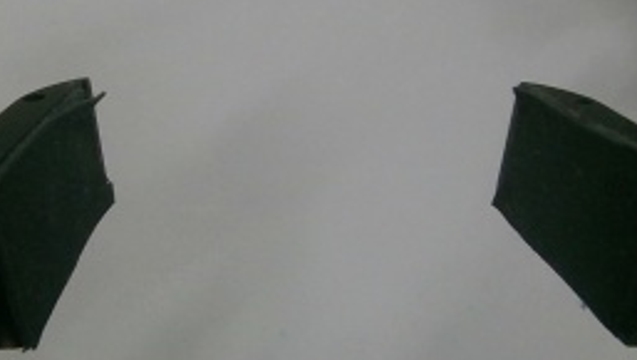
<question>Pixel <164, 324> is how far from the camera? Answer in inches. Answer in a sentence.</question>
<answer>Pixel <164, 324> lies at roughly 6.8 in from the camera.</answer>
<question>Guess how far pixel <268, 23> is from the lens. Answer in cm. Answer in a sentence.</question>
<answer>The camera sees pixel <268, 23> at a depth of 23.8 cm.</answer>
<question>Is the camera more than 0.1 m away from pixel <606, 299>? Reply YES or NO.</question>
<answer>NO</answer>
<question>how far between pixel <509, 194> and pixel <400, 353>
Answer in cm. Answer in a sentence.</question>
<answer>The distance from pixel <509, 194> to pixel <400, 353> is 10.4 cm.</answer>
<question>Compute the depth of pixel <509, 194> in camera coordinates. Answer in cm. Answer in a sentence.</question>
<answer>Seen from the camera, pixel <509, 194> lies at a depth of 10.7 cm.</answer>
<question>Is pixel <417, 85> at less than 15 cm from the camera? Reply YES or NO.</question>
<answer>NO</answer>
